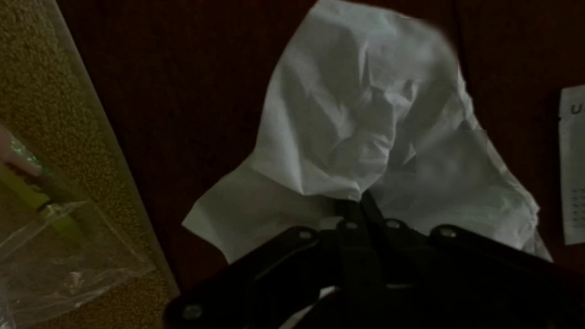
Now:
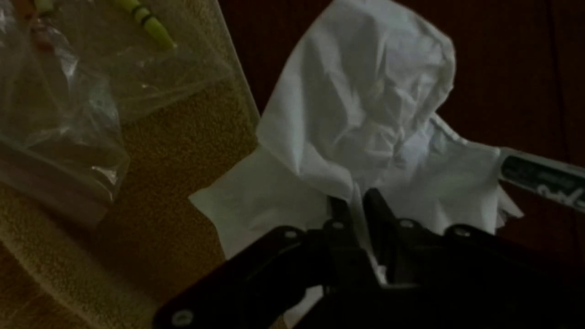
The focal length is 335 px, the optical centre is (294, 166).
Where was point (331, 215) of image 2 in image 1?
on the gripper
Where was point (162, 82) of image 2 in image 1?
[71, 282]
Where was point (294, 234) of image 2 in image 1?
on the gripper
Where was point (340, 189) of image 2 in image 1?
moved
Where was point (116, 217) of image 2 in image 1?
out of view
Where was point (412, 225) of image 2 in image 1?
on the gripper
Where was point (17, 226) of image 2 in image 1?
out of view
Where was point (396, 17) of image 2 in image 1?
moved
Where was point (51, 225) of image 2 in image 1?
out of view
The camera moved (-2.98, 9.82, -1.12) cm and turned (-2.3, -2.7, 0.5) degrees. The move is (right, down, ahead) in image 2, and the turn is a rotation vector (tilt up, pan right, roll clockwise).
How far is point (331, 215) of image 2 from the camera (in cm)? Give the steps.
In image 1: it moves with the camera, so can't triangulate
Depth ~ 14.6 cm
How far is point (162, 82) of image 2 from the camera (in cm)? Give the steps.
In image 1: (71, 282)
Lens distortion: small
With the camera's turn undone = (71, 282) rotated by (2.3, 2.7, -0.5) degrees = (97, 266)
Disparity in y = 266 - 82 = 184 px
Pixels from centre = 266 - 166 = 100 px
Depth = (focal length * move down - pixels from centre * move ahead) / disparity = (335 * 9.82 - 100 * (-1.12)) / 184 = (3289.7 - (-112)) / 184 = 3401.7 / 184 = 18.5 cm
